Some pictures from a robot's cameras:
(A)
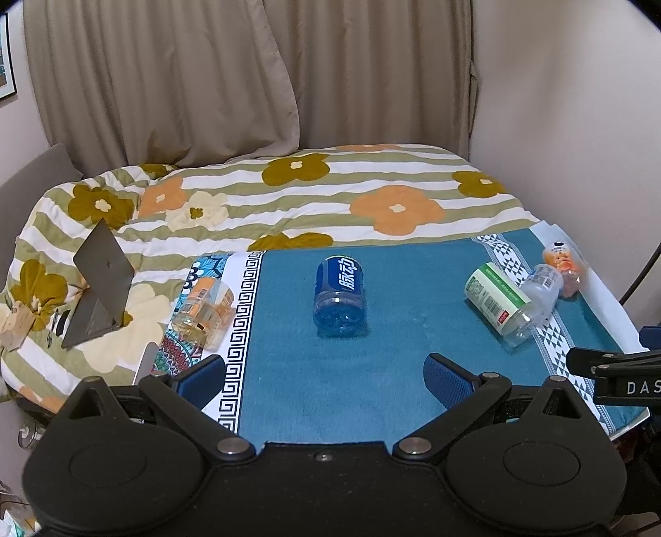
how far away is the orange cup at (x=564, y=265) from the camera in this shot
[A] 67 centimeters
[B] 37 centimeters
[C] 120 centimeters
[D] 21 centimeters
[B]
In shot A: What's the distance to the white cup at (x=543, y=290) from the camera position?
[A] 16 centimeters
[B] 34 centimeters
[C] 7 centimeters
[B]
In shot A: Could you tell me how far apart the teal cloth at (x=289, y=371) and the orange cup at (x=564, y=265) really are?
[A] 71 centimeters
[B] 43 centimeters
[B]
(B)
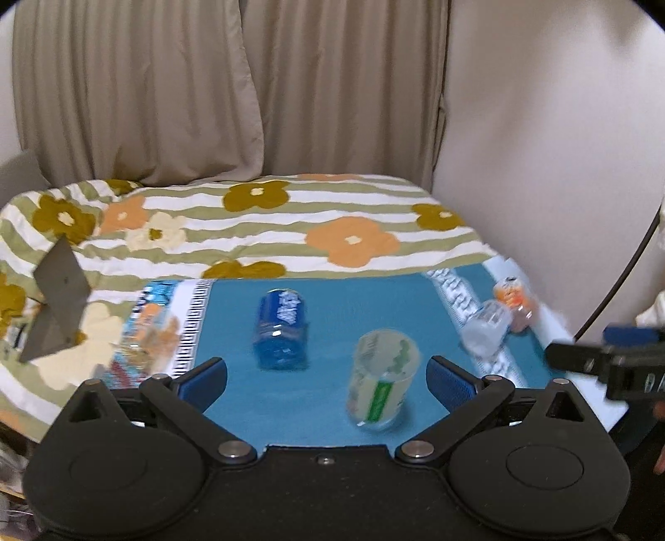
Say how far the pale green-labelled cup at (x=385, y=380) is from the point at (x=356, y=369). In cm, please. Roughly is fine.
3 centimeters
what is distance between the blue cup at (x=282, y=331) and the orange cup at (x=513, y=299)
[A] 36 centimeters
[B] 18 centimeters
[A]
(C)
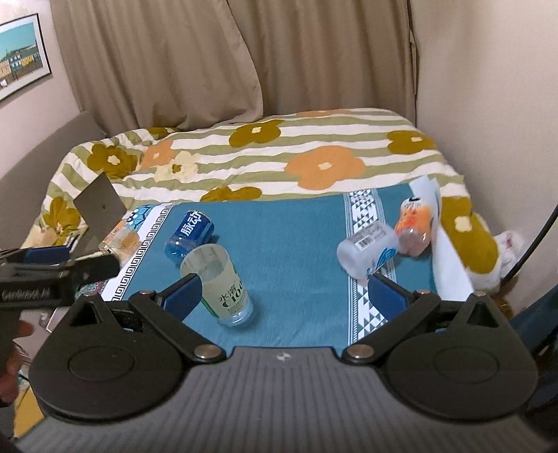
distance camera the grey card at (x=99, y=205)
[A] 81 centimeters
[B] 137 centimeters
[A]
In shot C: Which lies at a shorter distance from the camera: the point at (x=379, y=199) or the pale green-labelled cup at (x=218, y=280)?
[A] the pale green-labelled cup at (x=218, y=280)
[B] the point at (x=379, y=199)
[A]
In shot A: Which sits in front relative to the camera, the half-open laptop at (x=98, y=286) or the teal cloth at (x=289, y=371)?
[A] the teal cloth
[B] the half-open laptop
[A]
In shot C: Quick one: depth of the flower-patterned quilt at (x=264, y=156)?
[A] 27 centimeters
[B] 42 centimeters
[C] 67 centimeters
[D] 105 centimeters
[D]
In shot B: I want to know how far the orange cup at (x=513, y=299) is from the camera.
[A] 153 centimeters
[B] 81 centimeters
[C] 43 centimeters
[C]
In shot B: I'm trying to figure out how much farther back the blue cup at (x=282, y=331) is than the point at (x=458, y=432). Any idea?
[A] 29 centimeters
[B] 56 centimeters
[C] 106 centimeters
[A]
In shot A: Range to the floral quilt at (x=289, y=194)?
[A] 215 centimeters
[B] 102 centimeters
[B]
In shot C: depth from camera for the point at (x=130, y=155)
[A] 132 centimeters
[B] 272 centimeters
[A]
